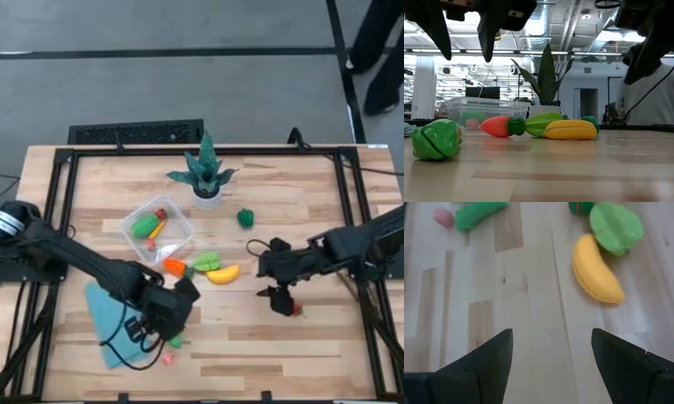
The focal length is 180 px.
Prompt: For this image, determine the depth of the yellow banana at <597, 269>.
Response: ~20.5 centimetres

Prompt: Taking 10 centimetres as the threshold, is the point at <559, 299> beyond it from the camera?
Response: Yes

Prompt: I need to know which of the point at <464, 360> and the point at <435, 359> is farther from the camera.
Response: The point at <435, 359>

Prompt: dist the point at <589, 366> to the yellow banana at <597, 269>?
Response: ~10.9 centimetres

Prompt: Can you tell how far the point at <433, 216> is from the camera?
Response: ~33.5 centimetres

